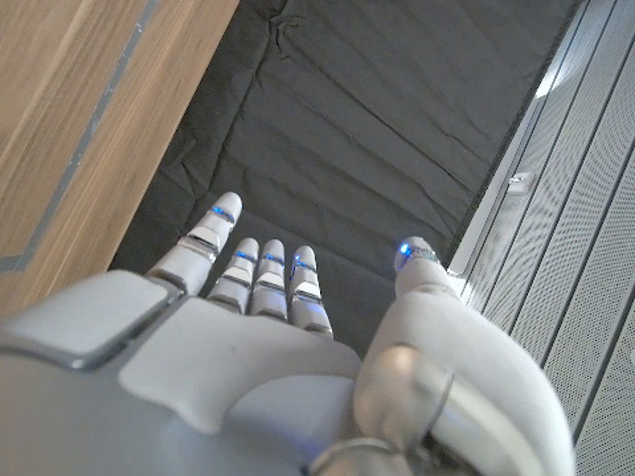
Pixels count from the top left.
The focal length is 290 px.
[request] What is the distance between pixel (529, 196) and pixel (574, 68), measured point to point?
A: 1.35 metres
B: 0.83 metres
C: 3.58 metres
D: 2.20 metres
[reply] B
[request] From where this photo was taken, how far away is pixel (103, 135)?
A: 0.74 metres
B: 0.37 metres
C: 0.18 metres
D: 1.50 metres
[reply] B
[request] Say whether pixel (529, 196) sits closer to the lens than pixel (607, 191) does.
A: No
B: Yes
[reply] A
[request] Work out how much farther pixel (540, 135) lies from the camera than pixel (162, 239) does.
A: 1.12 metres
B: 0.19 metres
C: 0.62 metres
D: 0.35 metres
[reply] A
